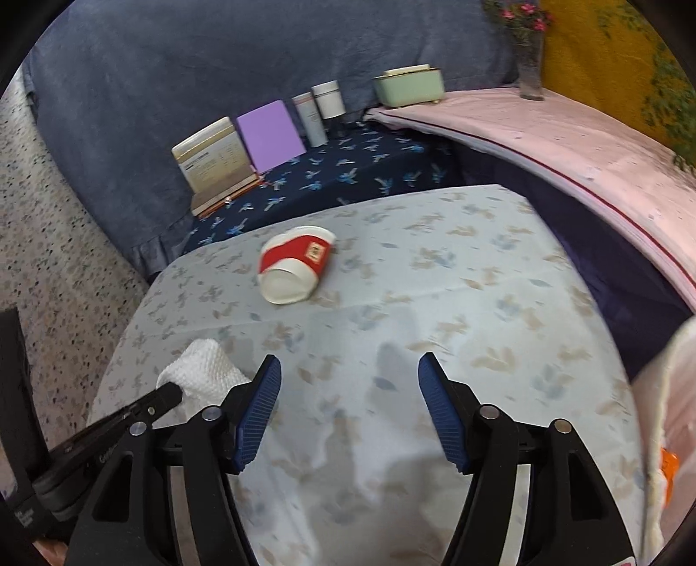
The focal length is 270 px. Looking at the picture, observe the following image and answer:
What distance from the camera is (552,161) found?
0.266 metres

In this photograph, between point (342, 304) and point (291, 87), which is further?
point (291, 87)

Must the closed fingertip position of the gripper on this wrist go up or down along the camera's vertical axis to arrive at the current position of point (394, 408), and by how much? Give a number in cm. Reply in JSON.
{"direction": "down", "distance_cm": 4.3}

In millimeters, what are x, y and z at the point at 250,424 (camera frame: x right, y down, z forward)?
(-32, 43, 76)

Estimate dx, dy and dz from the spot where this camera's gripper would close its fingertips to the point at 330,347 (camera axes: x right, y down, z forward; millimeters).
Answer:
(-17, 9, 95)

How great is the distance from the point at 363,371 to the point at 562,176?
35.6cm

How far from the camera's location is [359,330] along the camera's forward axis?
227 mm

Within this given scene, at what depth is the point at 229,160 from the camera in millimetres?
710

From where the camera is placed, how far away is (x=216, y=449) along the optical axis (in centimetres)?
5.9

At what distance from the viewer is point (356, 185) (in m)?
0.561

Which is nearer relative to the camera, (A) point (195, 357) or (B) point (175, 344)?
(A) point (195, 357)

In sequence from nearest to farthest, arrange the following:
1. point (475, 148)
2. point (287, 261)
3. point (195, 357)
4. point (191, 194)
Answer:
1. point (195, 357)
2. point (287, 261)
3. point (475, 148)
4. point (191, 194)

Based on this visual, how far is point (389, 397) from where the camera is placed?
18.0 centimetres

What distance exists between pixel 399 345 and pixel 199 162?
81.6 cm

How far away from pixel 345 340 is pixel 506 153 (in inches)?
15.05

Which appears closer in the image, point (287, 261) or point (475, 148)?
point (287, 261)

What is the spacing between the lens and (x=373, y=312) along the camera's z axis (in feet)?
0.770

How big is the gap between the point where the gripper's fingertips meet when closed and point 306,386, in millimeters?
92

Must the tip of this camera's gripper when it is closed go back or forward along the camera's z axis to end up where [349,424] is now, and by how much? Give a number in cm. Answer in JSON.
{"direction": "forward", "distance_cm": 4.5}

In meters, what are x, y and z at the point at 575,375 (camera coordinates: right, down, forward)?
(0.163, 0.060, 0.137)

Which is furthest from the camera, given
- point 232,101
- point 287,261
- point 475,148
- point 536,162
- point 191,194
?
point 191,194

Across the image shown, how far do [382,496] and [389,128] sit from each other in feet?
2.923

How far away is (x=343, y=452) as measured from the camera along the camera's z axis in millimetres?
161

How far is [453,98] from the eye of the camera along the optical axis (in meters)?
0.636

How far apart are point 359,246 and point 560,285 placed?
217mm

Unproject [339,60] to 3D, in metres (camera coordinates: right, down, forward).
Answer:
(-0.033, -0.735, 0.617)

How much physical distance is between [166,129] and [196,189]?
0.782 feet
